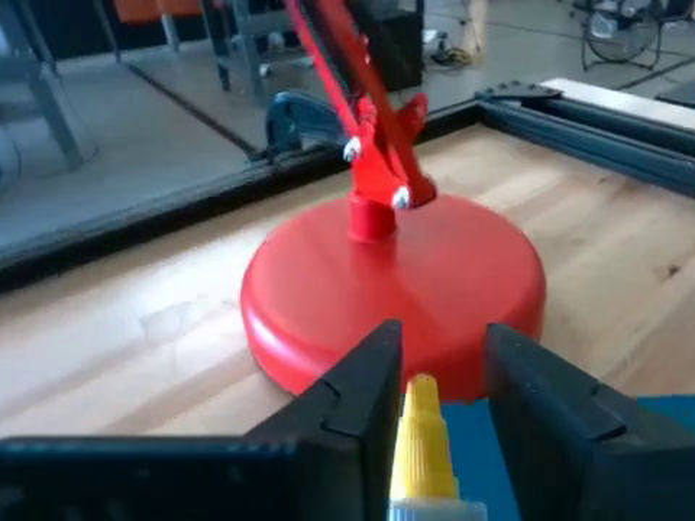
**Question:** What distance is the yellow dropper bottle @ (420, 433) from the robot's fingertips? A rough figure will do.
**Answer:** 0.02 m away.

